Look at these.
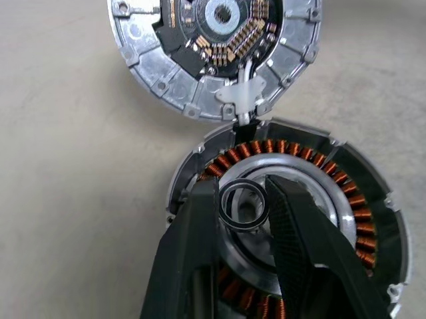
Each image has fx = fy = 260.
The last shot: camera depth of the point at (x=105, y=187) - 13 centimetres.
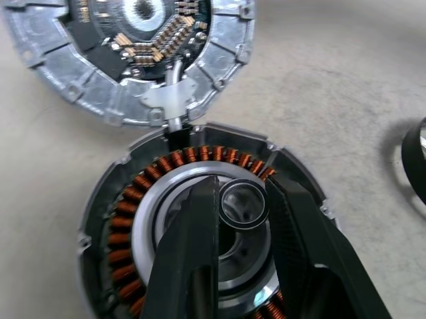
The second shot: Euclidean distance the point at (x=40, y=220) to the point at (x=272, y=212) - 10 centimetres.
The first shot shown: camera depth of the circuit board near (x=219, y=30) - 11 centimetres.
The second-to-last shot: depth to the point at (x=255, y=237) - 10 centimetres.
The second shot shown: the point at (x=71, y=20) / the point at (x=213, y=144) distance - 7 centimetres.
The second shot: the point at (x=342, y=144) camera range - 15 centimetres.
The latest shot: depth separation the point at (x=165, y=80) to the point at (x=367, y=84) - 8 centimetres.
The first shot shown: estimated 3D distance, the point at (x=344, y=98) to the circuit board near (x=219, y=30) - 10 centimetres.
